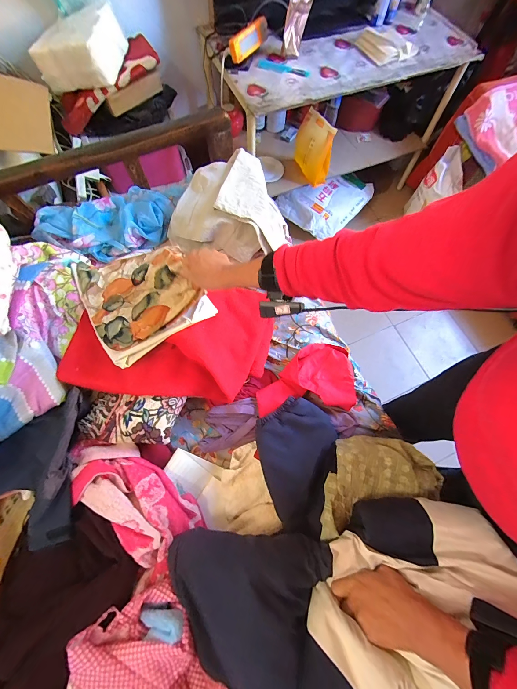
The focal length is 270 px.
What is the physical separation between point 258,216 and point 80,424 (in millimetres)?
600

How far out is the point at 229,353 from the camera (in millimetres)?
564

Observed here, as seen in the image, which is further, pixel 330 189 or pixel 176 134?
pixel 330 189

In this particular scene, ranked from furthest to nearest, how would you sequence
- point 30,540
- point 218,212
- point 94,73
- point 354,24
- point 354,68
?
point 354,24
point 354,68
point 94,73
point 218,212
point 30,540

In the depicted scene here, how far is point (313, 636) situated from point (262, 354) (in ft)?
1.516

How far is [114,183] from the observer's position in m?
1.250

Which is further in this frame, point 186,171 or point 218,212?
point 186,171

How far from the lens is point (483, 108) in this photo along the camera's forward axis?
118.1 cm

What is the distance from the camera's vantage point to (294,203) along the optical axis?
1462 millimetres

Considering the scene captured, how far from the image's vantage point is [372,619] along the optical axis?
0.385 m

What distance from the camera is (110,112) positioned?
101.5 centimetres

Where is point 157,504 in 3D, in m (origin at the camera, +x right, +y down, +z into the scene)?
(-0.179, 0.283, 0.474)

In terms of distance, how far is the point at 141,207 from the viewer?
0.693m

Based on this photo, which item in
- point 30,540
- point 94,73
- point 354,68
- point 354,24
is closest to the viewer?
point 30,540

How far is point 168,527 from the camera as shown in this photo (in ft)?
1.547

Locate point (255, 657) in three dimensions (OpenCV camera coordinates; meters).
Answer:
(-0.005, 0.435, 0.372)

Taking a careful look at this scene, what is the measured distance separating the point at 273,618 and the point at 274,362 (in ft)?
1.433

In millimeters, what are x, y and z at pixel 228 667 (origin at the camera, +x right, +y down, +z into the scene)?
(-43, 470, 389)

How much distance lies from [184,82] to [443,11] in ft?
4.070

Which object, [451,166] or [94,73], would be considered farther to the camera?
[451,166]

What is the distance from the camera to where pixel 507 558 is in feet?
1.302

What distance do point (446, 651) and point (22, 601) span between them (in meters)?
0.608

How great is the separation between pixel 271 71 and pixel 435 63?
2.234 feet
